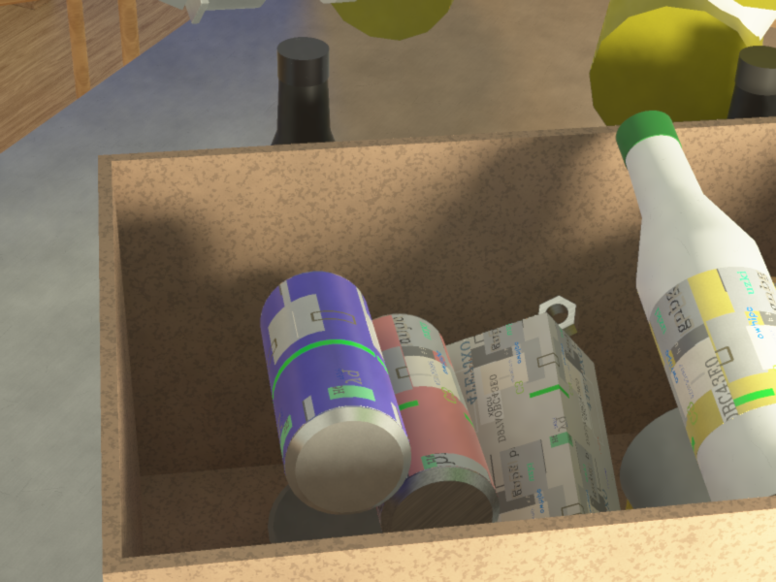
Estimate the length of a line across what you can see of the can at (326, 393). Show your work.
Actual size ≈ 5.1 cm
Endpoints: (274, 402), (390, 382)
Apparent size = √((390 - 274)² + (402 - 382)²) = 118 px
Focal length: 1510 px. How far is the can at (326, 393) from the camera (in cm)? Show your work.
Depth = focal length · actual size / apparent size = 1510 · 5.1 / 118 = 65.3 cm
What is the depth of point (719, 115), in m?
0.947
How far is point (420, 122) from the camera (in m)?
1.273
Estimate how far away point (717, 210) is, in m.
0.719
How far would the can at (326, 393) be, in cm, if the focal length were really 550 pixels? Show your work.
Depth = focal length · actual size / apparent size = 550 · 5.1 / 118 = 23.8 cm
